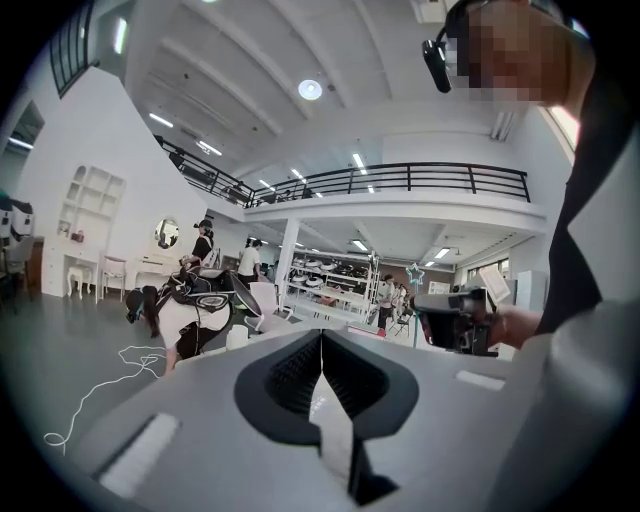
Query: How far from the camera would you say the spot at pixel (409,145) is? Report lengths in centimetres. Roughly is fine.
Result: 291 cm
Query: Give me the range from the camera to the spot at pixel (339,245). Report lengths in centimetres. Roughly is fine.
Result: 612 cm
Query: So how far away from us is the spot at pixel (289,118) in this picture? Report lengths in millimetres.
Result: 4338 mm
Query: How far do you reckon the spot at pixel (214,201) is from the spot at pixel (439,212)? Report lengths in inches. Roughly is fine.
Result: 224 in
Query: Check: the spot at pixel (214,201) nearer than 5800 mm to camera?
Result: Yes
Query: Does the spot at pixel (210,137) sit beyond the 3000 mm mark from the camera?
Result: Yes
